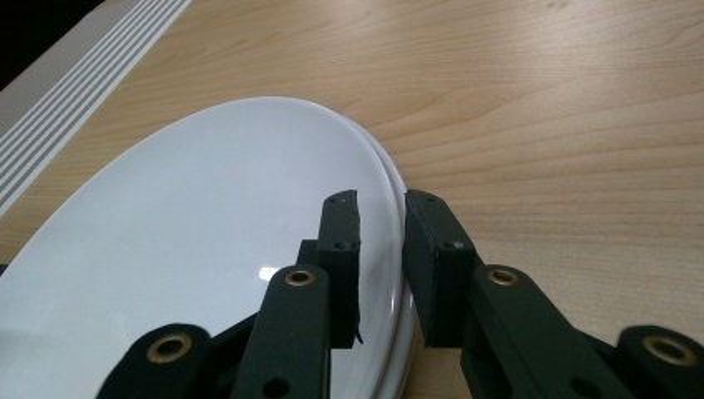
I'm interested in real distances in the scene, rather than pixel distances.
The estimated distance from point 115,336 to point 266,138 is 12 cm.
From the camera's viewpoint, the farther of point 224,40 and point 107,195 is point 224,40.
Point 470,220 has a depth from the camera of 14 cm.
